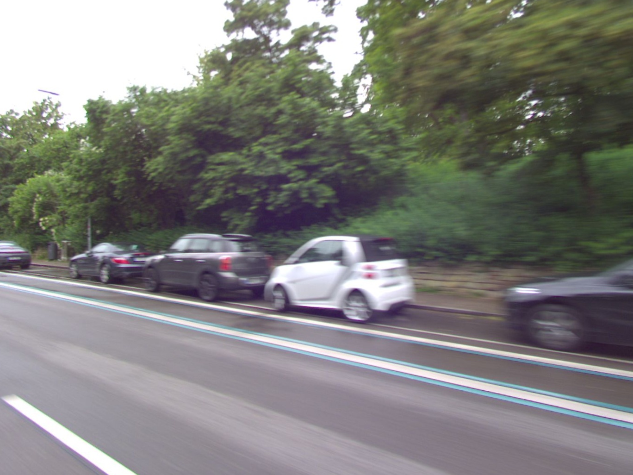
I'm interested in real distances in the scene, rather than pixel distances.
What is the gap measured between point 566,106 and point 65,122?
138ft

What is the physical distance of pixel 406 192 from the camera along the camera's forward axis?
16522 mm

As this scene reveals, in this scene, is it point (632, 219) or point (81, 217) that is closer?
point (632, 219)

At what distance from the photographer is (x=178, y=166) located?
56.6 feet

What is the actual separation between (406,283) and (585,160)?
18.1ft

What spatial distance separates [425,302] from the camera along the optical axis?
33.7 ft

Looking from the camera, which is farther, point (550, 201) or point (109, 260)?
point (109, 260)

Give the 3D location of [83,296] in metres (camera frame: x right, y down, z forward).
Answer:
(-5.85, 1.43, 11.35)

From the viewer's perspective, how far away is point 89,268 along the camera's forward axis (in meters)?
14.9

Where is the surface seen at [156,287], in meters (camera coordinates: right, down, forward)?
(-4.28, 1.29, 12.20)

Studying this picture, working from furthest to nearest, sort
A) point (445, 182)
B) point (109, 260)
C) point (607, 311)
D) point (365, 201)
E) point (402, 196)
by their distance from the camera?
1. point (365, 201)
2. point (402, 196)
3. point (445, 182)
4. point (109, 260)
5. point (607, 311)

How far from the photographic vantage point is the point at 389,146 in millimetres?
14976

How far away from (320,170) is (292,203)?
53.9 inches

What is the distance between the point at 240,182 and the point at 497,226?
8.40 m

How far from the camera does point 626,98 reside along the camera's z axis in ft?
28.3

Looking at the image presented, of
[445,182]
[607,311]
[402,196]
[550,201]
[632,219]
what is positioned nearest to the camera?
[607,311]

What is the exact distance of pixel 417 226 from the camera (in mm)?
12379

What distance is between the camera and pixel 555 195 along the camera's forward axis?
42.1 ft

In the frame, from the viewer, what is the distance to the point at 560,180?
1165 cm

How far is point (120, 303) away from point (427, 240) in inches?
365

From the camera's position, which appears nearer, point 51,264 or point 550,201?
point 550,201

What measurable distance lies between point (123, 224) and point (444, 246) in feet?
55.7

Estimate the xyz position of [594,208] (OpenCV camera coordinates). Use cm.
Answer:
(642, -66, 1099)
